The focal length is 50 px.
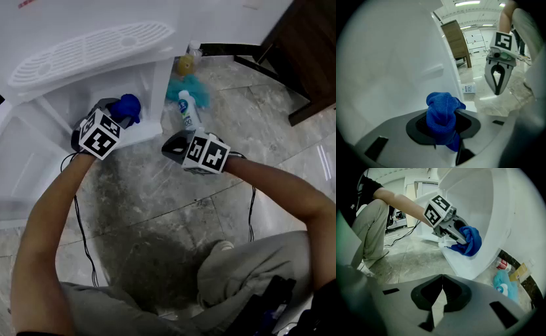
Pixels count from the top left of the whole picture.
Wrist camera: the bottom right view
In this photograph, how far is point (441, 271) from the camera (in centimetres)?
22.1

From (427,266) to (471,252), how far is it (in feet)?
0.69

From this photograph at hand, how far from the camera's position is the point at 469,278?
14.5 cm

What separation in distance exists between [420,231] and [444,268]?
1.295 ft

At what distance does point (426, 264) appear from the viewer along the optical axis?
0.842 ft

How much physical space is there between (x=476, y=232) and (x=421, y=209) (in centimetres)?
23.3

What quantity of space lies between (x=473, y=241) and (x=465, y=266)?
0.328ft

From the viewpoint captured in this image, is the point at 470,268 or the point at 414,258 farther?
the point at 414,258

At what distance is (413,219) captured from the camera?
361mm

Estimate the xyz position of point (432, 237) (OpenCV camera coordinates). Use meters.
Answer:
(-0.069, -0.105, 0.384)

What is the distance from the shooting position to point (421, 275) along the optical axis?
202 millimetres

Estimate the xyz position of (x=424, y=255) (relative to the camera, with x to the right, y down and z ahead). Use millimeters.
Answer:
(-112, 28, 317)

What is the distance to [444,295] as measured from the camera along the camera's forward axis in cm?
13.8

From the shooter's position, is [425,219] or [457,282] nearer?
[457,282]

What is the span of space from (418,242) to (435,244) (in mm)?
194

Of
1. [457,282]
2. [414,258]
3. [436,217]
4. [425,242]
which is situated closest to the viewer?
[457,282]

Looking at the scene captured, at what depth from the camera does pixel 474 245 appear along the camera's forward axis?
0.16 metres

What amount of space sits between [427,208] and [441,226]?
71mm

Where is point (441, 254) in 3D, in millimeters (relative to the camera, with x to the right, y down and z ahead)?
(3, 23, 318)

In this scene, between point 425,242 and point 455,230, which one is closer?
point 455,230

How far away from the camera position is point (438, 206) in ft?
0.35

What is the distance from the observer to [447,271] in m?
0.22

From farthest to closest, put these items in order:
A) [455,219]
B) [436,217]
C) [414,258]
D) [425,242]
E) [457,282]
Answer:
[425,242] > [414,258] > [455,219] > [436,217] > [457,282]
